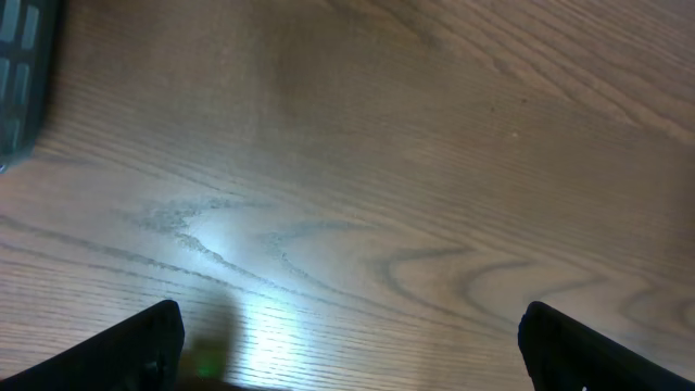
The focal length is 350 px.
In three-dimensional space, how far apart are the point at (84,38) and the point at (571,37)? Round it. 45 cm
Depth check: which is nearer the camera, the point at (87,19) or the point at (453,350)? the point at (87,19)
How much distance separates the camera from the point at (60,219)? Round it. 29 cm
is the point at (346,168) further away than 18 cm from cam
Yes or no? yes
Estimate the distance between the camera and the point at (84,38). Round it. 27 cm
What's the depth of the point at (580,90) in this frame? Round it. 38 cm
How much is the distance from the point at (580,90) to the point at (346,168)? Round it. 27 cm
